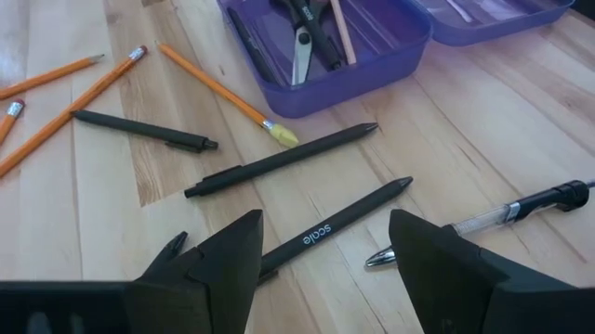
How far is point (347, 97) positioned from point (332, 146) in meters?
0.04

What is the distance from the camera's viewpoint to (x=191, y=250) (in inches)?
2.82

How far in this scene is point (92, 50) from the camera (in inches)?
12.33

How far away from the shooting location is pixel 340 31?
0.27 meters

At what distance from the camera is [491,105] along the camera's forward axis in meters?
0.23

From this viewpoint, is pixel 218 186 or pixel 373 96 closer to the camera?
pixel 218 186

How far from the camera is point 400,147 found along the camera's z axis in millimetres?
215

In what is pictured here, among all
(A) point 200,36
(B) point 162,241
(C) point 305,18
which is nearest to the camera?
(B) point 162,241

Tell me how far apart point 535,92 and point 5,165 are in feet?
1.37

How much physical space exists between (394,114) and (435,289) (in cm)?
17.4

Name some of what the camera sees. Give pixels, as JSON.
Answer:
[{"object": "clear-barrelled pen", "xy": [483, 221]}]

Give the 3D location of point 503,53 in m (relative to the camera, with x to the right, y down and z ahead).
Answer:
(0.172, -0.098, 0.253)

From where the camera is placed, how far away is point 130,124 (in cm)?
24.4

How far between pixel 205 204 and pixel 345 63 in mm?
163

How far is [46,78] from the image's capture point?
0.29 metres

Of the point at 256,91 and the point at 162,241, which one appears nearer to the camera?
the point at 162,241

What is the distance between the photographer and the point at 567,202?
177 millimetres

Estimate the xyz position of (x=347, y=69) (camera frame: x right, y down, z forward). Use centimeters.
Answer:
(3.3, -7.0, 21.1)
